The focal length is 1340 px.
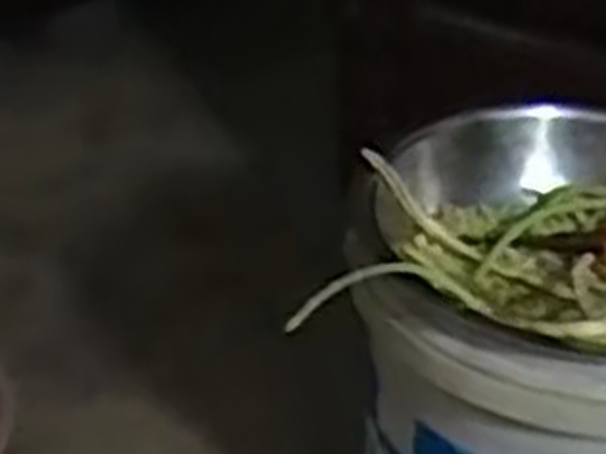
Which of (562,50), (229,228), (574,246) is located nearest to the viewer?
(574,246)

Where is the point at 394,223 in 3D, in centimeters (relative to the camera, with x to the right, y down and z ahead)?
(6.1, -0.3, 89.0)

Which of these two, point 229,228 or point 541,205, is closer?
point 541,205

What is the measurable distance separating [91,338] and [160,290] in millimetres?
97

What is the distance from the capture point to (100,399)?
1.153 m

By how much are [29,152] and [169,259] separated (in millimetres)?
217

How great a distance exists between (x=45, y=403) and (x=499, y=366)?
0.535 meters

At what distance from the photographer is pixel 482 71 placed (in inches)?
50.91

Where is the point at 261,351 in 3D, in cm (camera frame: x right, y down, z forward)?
(-3.9, 11.8, 127.1)

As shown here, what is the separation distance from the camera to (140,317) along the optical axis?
128.3 cm

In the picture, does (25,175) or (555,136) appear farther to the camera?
(25,175)

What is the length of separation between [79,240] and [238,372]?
21.7 cm

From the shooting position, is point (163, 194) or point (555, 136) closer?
point (555, 136)

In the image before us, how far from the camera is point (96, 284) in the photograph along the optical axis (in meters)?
1.303

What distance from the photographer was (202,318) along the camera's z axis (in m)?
1.290

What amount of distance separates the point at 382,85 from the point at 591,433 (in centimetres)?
66.4

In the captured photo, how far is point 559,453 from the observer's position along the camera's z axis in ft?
2.492

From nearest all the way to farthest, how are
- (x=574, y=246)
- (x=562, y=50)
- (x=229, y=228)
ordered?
(x=574, y=246) < (x=562, y=50) < (x=229, y=228)

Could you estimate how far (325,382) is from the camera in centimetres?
128.7

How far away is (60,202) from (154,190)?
0.097m

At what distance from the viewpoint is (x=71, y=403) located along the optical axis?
1.158m

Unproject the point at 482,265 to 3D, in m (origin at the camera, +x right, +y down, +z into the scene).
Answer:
(0.116, 0.025, 0.868)

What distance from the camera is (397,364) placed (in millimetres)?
807
